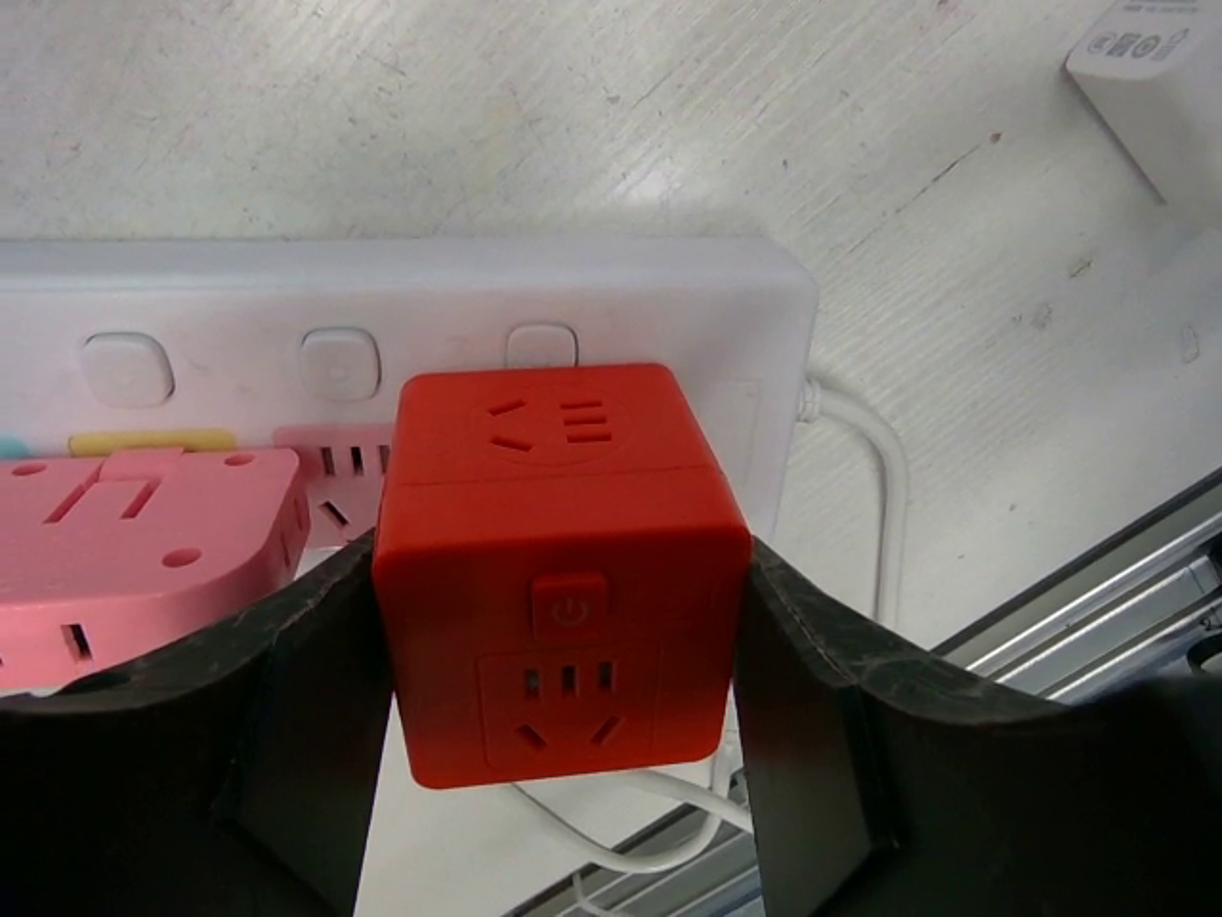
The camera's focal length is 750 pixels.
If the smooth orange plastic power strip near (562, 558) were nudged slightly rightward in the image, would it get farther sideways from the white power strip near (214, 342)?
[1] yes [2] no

[1]

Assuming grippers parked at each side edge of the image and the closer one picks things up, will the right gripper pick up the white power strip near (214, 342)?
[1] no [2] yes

[1]

